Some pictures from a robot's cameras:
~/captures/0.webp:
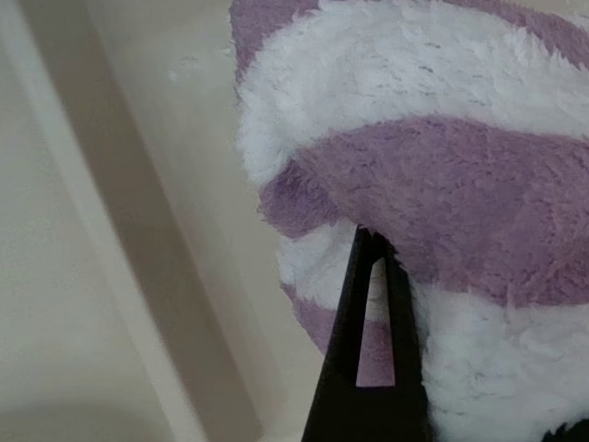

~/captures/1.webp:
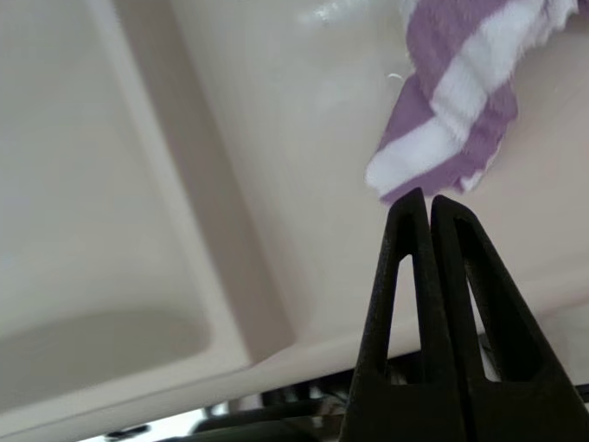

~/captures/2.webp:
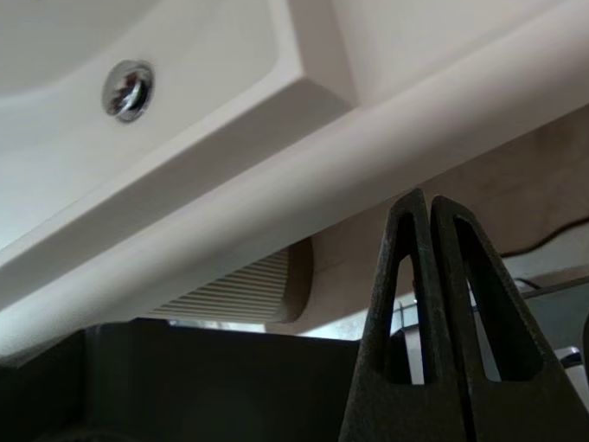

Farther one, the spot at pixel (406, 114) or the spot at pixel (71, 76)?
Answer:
The spot at pixel (71, 76).
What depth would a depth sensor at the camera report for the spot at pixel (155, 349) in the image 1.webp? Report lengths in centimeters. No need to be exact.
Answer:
About 41cm.
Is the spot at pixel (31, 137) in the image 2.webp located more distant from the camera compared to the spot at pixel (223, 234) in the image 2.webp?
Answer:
Yes.
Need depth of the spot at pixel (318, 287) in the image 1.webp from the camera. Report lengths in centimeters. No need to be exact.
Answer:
About 34cm.
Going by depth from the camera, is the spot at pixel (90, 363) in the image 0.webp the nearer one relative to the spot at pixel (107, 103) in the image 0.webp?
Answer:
No.
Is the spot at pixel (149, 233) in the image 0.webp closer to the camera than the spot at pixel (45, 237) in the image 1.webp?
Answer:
Yes.
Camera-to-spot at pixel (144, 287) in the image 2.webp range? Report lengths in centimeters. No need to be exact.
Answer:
About 49cm.
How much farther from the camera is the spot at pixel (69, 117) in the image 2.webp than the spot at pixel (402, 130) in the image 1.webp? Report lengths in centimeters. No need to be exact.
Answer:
43cm.
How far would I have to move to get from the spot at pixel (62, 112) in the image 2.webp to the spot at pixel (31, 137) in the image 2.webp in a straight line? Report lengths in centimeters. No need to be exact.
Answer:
About 5cm.
